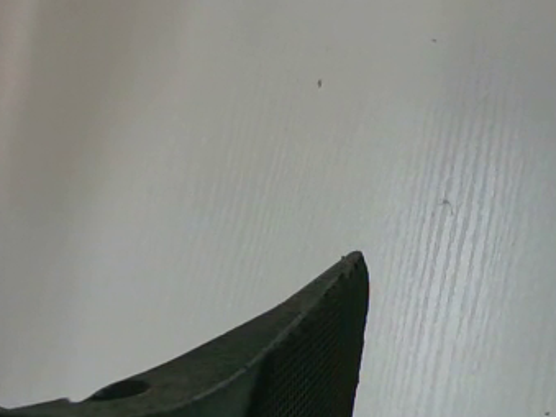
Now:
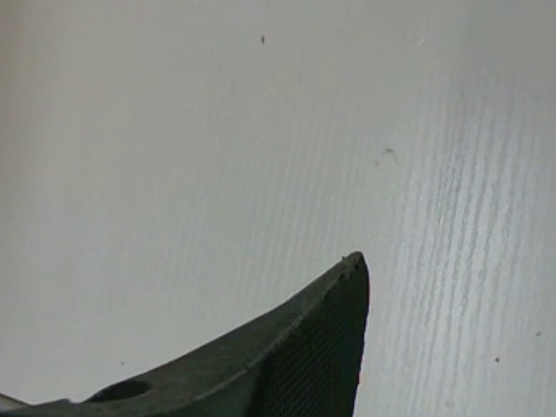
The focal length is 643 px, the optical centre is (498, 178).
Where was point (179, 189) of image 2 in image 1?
[227, 226]
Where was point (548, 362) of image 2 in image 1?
out of view
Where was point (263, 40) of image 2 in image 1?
[319, 84]
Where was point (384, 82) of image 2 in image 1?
[443, 134]
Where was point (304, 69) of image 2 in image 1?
[361, 116]
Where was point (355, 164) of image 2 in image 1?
[409, 213]
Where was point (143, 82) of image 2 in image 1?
[193, 118]
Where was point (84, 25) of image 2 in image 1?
[134, 56]
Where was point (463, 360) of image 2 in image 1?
[512, 412]
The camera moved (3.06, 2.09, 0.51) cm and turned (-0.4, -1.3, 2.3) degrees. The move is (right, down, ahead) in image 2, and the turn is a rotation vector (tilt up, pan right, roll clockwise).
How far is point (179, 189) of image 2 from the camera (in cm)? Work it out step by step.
Match in image 1: (227, 226)
Lens distortion: small
With the camera's turn undone = (227, 226) rotated by (0.4, 1.3, -2.3) degrees = (246, 232)
Parallax in x = 246 - 179 = 67 px
Pixels from centre = 246 - 498 = -252 px
Depth = (focal length * move right - pixels from centre * move ahead) / parallax = (643 * 3.06 - (-252) * 0.51) / 67 = (1967.58 - (-128.52)) / 67 = 2096.1 / 67 = 31.3 cm
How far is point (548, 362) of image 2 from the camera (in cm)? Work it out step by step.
Match in image 1: out of view, so can't triangulate
Depth by eye: about 25.4 cm
